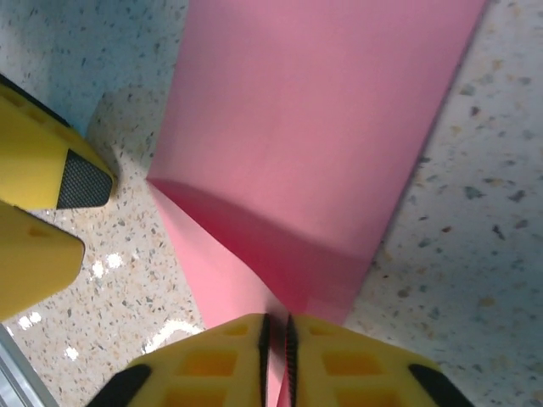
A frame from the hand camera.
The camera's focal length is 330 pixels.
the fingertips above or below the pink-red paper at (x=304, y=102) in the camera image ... below
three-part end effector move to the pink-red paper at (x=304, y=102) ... 0.3 inches right, then 2.2 inches up, then 1.7 inches forward
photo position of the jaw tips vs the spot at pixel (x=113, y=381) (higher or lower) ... higher
